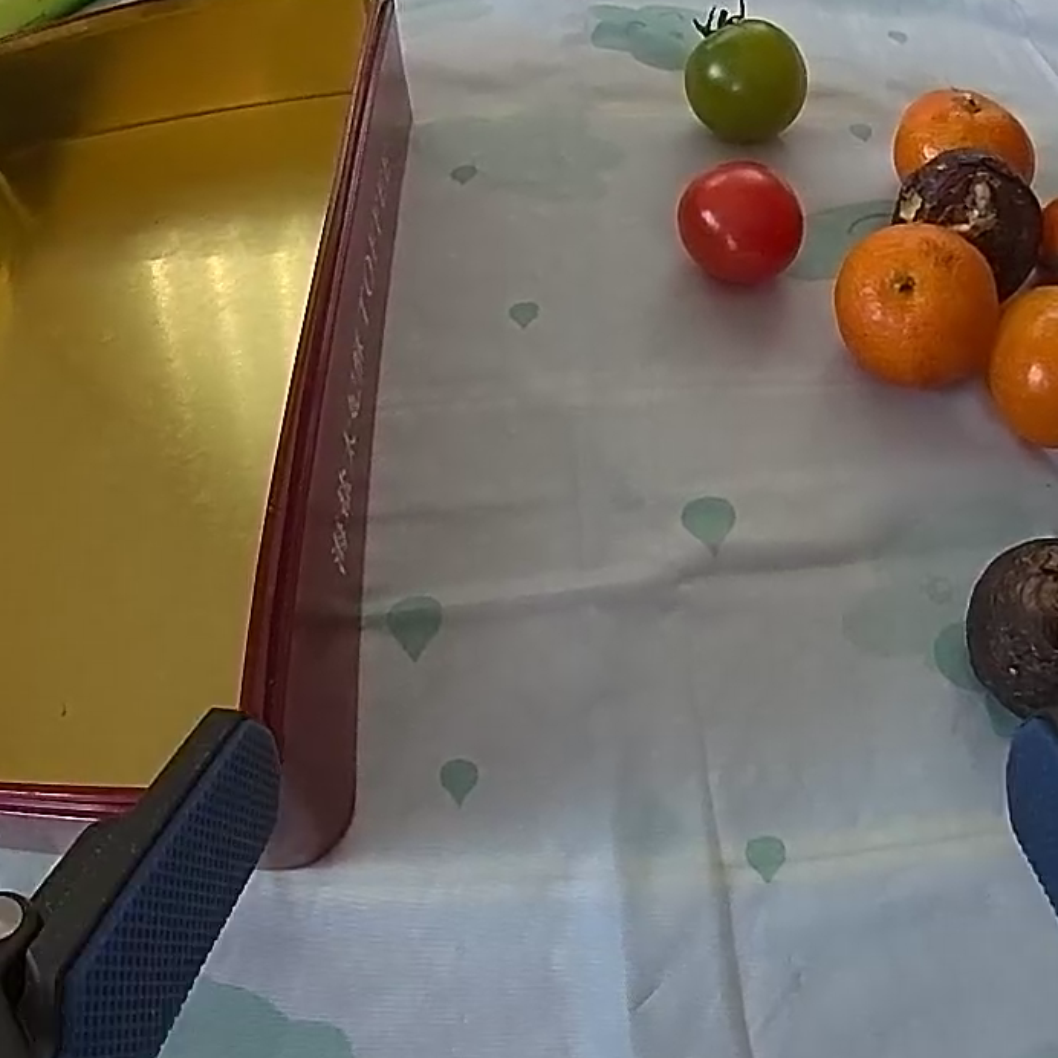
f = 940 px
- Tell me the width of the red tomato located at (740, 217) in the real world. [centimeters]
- 3.1 centimeters.
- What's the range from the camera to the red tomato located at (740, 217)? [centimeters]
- 22.1 centimeters.
